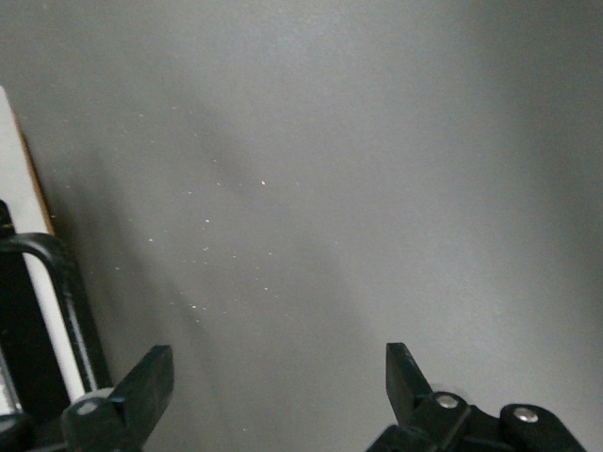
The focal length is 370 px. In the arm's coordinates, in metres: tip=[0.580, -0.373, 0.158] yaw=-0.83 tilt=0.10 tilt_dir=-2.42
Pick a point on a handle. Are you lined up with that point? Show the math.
Handle: at (62, 301)
Going straight down, the gripper lands at: (293, 263)
Gap right in the picture ≈ -0.120 m
Gap up in the picture ≈ 0.020 m (as if seen from straight overhead; perspective puts the point's pixel below the landing spot)
Picture right, in the arm's axes = (cos(yaw), sin(yaw)) = (cos(-0.83), sin(-0.83)) = (0.675, -0.738)
Picture up, in the arm's axes = (-sin(yaw), cos(yaw)) = (0.738, 0.675)
Move = gap right * picture right + gap up * picture up = -0.120 * (0.675, -0.738) + 0.020 * (0.738, 0.675) = (-0.066, 0.102) m
Goal = tip + move = (0.580, -0.373) + (-0.066, 0.102) = (0.514, -0.271) m
Length of the move = sqrt((-0.066)^2 + 0.102^2) = 0.121 m
Lined up (within 0.02 m)? 0.121 >= 0.02, so no
